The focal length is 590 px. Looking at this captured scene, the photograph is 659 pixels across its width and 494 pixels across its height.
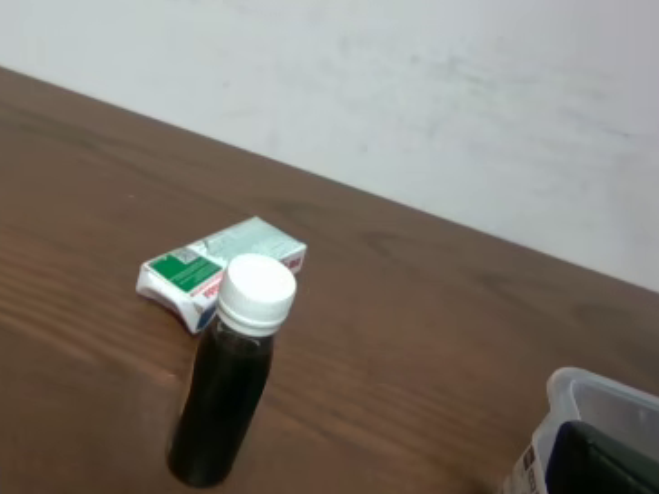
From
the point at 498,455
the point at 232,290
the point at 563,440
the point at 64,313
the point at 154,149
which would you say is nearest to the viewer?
the point at 563,440

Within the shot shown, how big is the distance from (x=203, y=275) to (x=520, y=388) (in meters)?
0.24

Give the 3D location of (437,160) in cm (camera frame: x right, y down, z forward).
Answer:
(10.5, -8.7, 60.8)

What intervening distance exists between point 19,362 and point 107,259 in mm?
112

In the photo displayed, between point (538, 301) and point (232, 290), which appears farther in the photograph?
point (538, 301)

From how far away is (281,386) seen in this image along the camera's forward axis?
1.143 ft

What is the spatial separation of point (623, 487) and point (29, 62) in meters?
0.66

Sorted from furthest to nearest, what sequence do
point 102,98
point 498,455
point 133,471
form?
point 102,98
point 498,455
point 133,471

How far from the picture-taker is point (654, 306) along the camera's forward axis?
632 millimetres

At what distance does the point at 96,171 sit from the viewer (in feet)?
1.57

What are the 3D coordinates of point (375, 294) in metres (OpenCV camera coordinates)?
(0.034, 0.037, 0.469)

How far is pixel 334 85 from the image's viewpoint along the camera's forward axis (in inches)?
22.76

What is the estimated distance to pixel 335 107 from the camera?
1.932 ft

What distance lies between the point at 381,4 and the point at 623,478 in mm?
526

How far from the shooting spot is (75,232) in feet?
1.31

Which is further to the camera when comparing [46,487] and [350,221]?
[350,221]

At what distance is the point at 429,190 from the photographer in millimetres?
624

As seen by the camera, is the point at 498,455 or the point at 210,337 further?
the point at 498,455

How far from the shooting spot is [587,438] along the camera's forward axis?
0.278 feet

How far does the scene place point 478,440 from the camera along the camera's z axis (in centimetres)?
37.1

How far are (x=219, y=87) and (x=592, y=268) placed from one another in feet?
1.42

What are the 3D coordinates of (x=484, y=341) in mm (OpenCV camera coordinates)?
(116, 72, 468)

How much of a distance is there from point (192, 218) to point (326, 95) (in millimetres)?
200
